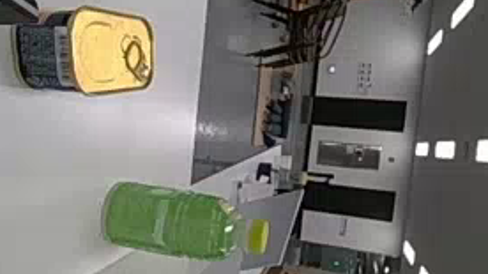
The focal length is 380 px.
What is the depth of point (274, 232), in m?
0.937
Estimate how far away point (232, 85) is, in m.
3.533
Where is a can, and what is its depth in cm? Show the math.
Pixel: (83, 52)
Edges: (83, 7), (83, 92)
Apparent span = 92 - 7 = 85 px
True span ≈ 5.2 cm
Distance = focal length * true span / apparent span = 380 * 5.2 / 85 = 23.2 cm
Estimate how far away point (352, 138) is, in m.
8.081
